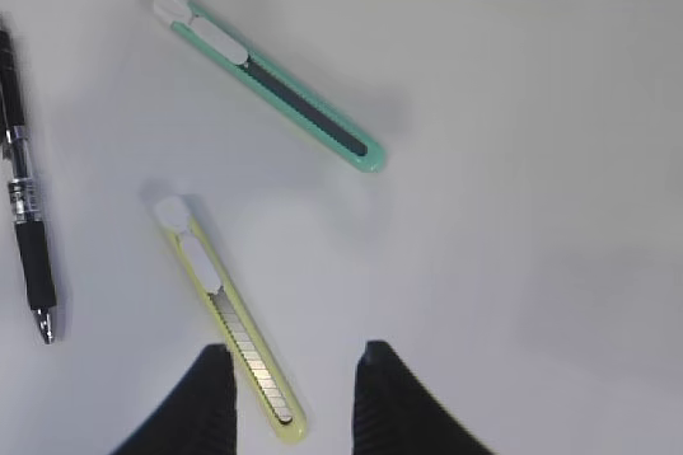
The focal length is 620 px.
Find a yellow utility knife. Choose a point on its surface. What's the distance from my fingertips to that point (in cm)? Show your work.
Where the fingertips would meet: at (292, 360), depth ≈ 12.1 cm
Yellow utility knife: at (218, 292), depth ≈ 28.3 cm
Ahead = object depth - fingertip depth = 28.3 - 12.1 = 16.2 cm
Right of the fingertips ≈ -3.6 cm
Down from the fingertips ≈ 0.3 cm
Distance = √(ahead² + right² + down²) = √(16.2² + (-3.6)² + 0.3²) = 16.6 cm
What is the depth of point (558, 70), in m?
0.32
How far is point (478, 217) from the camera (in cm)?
30.9
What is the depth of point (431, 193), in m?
0.31
